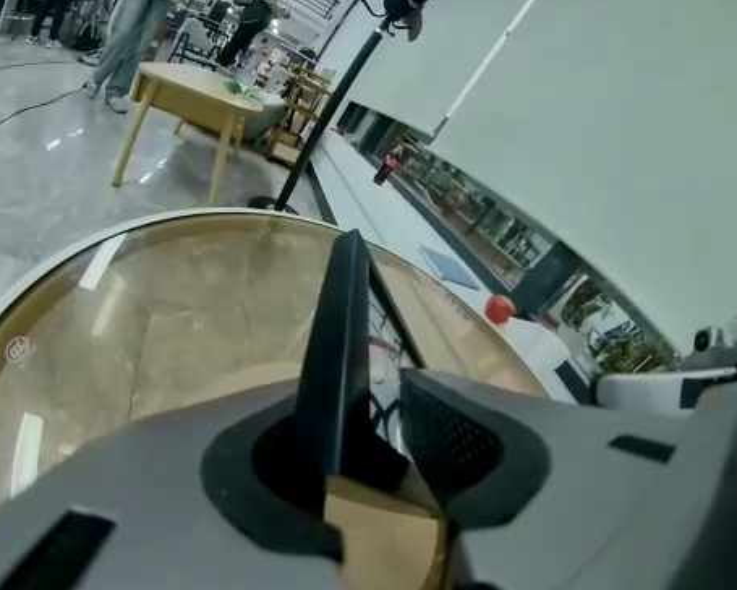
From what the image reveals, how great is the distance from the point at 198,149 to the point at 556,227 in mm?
1834

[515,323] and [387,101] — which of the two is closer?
[515,323]

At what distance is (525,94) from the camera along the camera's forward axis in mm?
660

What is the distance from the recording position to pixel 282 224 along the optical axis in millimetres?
300

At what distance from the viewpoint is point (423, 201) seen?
1.223 metres

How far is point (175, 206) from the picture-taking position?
793 mm

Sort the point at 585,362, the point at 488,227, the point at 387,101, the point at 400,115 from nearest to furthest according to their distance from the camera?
the point at 585,362 < the point at 488,227 < the point at 400,115 < the point at 387,101

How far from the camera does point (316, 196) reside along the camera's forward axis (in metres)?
1.624

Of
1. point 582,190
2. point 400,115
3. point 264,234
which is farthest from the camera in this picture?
point 400,115

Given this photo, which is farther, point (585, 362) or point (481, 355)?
point (585, 362)

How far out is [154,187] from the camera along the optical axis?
0.774 metres

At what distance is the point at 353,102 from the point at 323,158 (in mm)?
1025

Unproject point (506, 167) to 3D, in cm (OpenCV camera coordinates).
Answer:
(50.3, -44.8, 73.7)

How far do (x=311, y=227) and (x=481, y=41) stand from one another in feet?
4.899

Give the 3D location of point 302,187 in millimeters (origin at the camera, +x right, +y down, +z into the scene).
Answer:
(-498, -785, 1661)

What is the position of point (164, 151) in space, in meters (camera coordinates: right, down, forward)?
(-1.110, -0.721, 0.951)

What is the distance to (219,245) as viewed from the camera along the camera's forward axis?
0.239 metres

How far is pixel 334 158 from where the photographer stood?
1.494 metres

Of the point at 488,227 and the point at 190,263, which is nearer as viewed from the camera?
the point at 190,263

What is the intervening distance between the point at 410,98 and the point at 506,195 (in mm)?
1050

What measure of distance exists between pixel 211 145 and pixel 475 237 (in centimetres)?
174.4

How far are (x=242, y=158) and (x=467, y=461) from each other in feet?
6.251

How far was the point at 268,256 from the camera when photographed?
298mm
